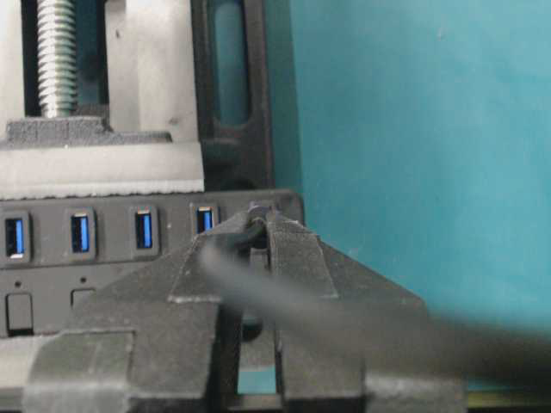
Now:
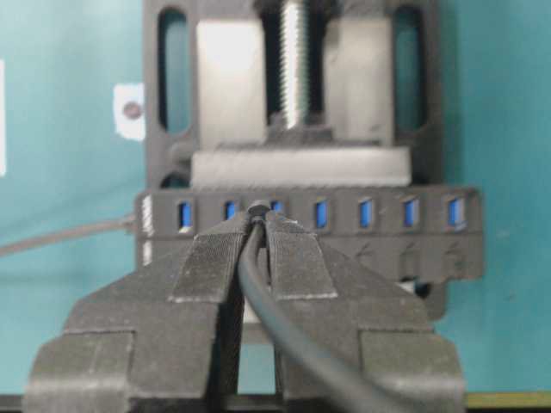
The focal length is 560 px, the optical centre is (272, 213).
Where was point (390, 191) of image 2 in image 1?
[182, 198]
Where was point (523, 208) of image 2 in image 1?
[375, 219]
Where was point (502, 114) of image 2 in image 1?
[345, 107]
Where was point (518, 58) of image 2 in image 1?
[361, 40]
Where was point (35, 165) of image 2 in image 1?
out of view
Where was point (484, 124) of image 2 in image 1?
[324, 118]
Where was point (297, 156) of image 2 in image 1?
[49, 154]
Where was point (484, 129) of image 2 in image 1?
[324, 124]
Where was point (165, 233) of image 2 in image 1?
out of view
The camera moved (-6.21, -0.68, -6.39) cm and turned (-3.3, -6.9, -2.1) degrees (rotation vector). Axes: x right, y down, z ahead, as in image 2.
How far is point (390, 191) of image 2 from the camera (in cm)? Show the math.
In image 1: (182, 198)
Lens distortion: small
Without the rotation = (182, 198) rotated by (3.3, 6.9, 2.1) degrees = (251, 164)
Shift in x = 251 - 390 = -139 px
Pixels from centre = 251 - 272 = -21 px
Depth = (focal length * move right - pixels from centre * move ahead) / shift = (560 * (-6.21) - (-21) * (-6.39)) / (-139) = (-3477.6 - 134.19) / (-139) = -3611.79 / (-139) = 26.0 cm
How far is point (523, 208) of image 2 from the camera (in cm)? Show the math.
In image 1: (375, 219)
Lens distortion: small
Without the rotation = (375, 219) rotated by (3.3, 6.9, 2.1) degrees = (447, 192)
Shift in x = 447 - 523 = -76 px
Pixels from centre = 447 - 272 = 175 px
Depth = (focal length * move right - pixels from centre * move ahead) / shift = (560 * (-6.21) - 175 * (-6.39)) / (-76) = (-3477.6 - (-1118.25)) / (-76) = -2359.35 / (-76) = 31.0 cm
